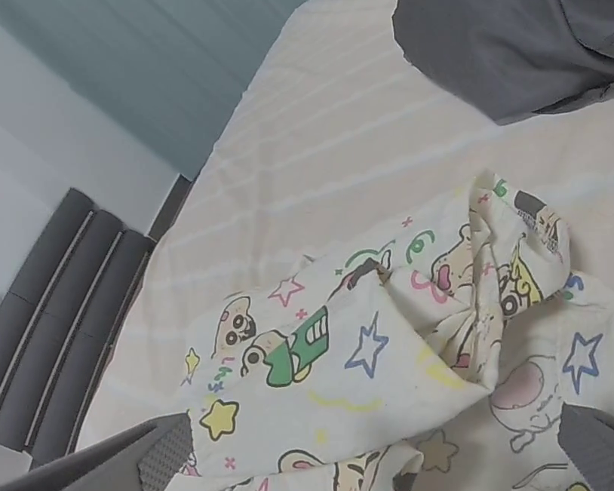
- estimated depth of pixel (258, 53): 162.5 cm
- which farther pixel (551, 236) vs pixel (233, 4): pixel (233, 4)
- range to pixel (458, 161): 27.8 cm
- lens-to-pixel (561, 311) distance: 16.2 cm
- range to pixel (276, 354): 20.4 cm
- camera-to-pixel (246, 20) distance: 150.0 cm
- Distance (pixel (233, 4), pixel (258, 53)): 24.6 cm
